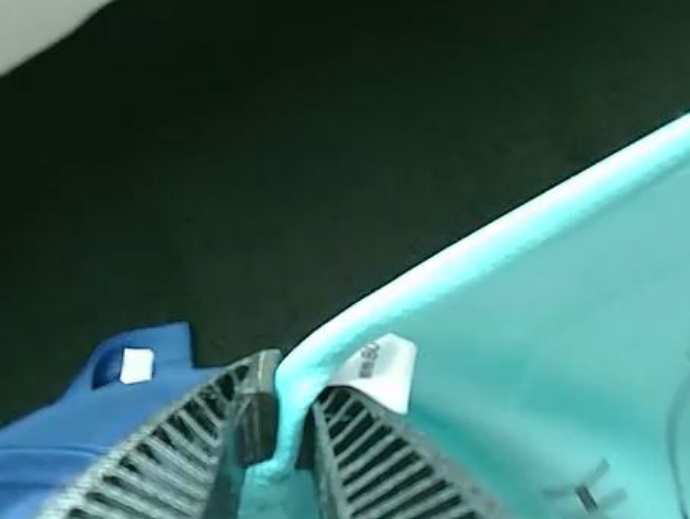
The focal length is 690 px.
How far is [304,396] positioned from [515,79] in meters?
0.259

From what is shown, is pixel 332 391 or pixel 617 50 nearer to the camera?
pixel 332 391

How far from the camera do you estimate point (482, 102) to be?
0.339m

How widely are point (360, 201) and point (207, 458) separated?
0.256 metres

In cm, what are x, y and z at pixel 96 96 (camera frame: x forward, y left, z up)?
(41.7, 15.1, 9.9)

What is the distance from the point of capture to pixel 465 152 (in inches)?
13.18

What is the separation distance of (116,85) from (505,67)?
229mm

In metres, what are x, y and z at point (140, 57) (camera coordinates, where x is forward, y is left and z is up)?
(0.414, 0.123, 0.122)

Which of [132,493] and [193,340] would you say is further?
[193,340]

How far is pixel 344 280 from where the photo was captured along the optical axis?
337 mm

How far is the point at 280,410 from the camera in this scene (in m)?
0.123

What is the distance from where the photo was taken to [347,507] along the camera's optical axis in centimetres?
8.9

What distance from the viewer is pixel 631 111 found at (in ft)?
1.029

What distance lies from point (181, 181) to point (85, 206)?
0.206 feet

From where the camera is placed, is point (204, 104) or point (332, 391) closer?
point (332, 391)

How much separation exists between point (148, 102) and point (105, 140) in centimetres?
3.4

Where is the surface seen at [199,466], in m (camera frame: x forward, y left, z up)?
(0.096, 0.020, -0.029)

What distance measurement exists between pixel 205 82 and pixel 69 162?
3.80 inches

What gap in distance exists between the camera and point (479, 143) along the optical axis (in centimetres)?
33.4

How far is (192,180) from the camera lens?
0.381m

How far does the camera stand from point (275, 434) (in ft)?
0.404
